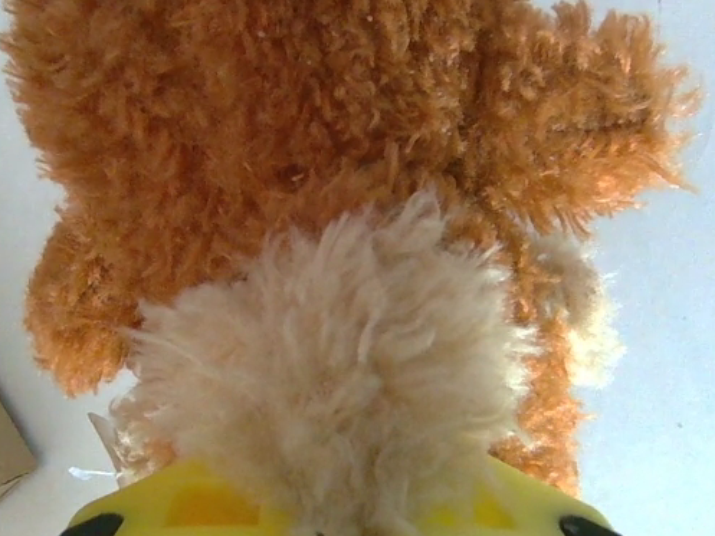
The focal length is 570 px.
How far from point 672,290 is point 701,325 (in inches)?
0.50

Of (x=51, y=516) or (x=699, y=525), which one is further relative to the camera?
(x=51, y=516)

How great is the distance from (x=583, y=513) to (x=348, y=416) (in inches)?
1.13

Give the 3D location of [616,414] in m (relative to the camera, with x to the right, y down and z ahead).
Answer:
(0.079, 0.045, 0.177)

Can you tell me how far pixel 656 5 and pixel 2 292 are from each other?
26.0cm

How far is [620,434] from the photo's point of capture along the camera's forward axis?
177 millimetres

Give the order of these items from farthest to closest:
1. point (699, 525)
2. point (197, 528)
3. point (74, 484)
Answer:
point (74, 484)
point (699, 525)
point (197, 528)

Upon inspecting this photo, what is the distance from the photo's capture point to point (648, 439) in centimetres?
17.5

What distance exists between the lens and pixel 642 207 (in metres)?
0.17

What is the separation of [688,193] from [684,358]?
0.05 m

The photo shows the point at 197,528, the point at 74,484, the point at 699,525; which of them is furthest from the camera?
the point at 74,484

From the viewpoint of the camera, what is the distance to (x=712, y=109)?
0.572 ft

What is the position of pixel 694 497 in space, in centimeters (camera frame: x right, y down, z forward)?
(9.9, 6.8, 17.2)

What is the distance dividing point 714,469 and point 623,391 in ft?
0.11

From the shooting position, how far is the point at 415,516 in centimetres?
6.3

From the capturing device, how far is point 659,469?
0.17 m

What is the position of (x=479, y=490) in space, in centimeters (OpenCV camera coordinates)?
(1.4, 2.6, 6.7)

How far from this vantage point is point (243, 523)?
0.07 m

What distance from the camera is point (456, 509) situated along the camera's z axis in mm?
65

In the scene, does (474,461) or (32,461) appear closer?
(474,461)

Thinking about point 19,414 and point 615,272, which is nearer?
point 615,272

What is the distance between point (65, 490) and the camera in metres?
0.21
